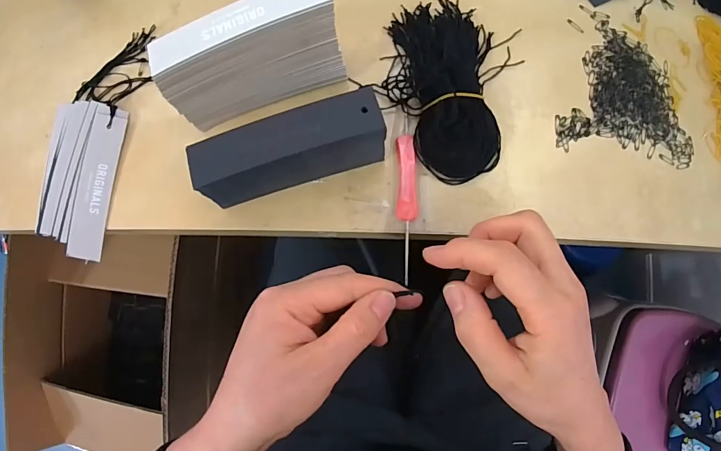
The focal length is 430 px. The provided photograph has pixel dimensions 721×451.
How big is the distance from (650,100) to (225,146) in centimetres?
36.8

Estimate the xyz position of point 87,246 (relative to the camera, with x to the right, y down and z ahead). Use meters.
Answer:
(-0.227, 0.014, 0.302)

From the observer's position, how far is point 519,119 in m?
0.318

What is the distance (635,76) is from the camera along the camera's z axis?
0.324 metres

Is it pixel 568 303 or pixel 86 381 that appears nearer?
pixel 568 303

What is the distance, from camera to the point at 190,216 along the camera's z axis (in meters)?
0.315

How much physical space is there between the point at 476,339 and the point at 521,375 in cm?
3.1

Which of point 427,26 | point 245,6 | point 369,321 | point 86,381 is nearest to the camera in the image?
point 369,321

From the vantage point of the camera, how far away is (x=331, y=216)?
311 millimetres

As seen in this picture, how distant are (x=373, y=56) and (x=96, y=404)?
2.356 ft

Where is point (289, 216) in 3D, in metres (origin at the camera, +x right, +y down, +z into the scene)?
(-0.052, -0.007, 0.311)

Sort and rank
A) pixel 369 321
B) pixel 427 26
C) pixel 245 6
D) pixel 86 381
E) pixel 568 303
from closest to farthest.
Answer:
pixel 568 303 → pixel 369 321 → pixel 245 6 → pixel 427 26 → pixel 86 381

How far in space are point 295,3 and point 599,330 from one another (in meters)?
0.642

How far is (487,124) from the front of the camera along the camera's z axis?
30.5 centimetres

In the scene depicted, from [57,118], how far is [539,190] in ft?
1.402

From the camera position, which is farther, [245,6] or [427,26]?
[427,26]

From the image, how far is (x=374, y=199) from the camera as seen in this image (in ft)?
1.017

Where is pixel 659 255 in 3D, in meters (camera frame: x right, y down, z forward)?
(0.773, 0.061, 0.902)

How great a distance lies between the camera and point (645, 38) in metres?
0.337

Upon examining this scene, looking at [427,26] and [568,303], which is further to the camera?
[427,26]

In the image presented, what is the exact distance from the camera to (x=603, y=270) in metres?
0.883

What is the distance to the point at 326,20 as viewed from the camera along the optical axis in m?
0.260

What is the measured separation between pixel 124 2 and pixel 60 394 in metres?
0.680
